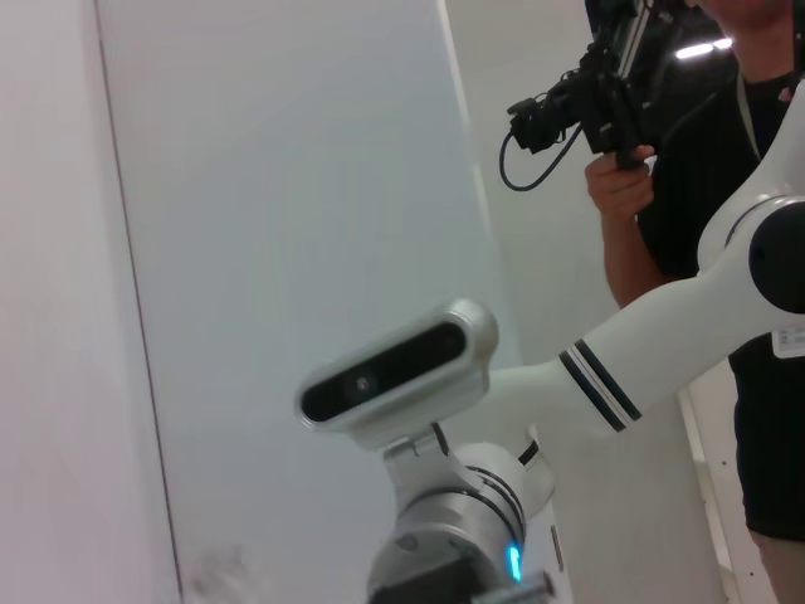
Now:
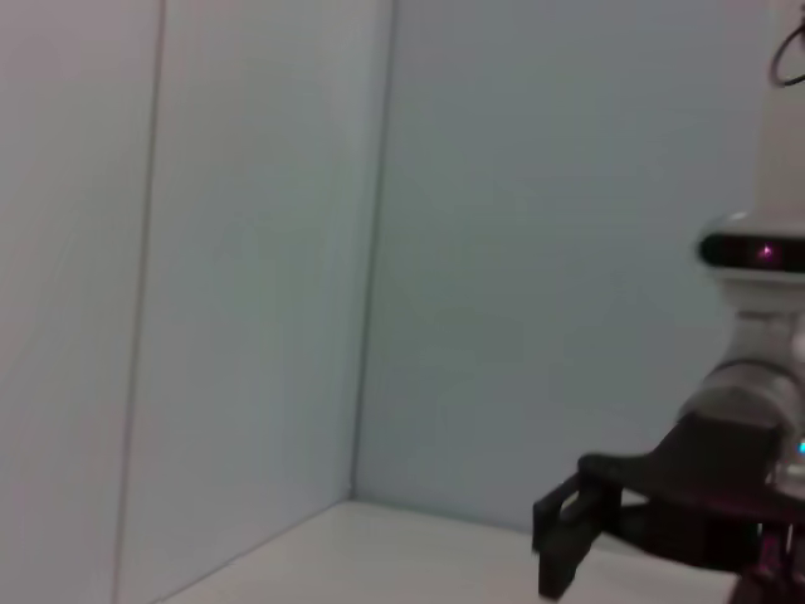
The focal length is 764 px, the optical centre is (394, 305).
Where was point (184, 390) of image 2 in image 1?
out of view
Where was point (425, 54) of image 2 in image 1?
[182, 245]
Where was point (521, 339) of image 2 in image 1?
[348, 505]
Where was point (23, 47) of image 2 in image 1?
out of view
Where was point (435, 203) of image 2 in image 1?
[227, 388]
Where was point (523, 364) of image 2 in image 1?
[357, 531]
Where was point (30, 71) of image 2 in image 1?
out of view
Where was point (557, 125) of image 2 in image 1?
[328, 285]
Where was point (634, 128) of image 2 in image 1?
[399, 274]
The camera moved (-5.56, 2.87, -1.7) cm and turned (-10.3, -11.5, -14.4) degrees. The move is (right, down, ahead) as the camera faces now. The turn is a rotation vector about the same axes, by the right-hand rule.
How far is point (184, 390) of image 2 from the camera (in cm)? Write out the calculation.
In image 1: out of view, so can't triangulate
Estimated depth ≈ 57.5 cm
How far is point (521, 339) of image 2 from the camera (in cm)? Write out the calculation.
In image 1: (348, 505)
Lens distortion: small
With the camera's turn undone = (348, 505) rotated by (10.3, 11.5, 14.4) degrees = (470, 367)
Shift in x = 470 - 521 = -51 px
Pixels from centre = 470 - 394 = 76 px
Depth = (focal length * move right - pixels from centre * move ahead) / shift = (764 * (-5.56) - 76 * (-1.7)) / (-51) = (-4247.84 - (-129.2)) / (-51) = -4118.64 / (-51) = 80.8 cm
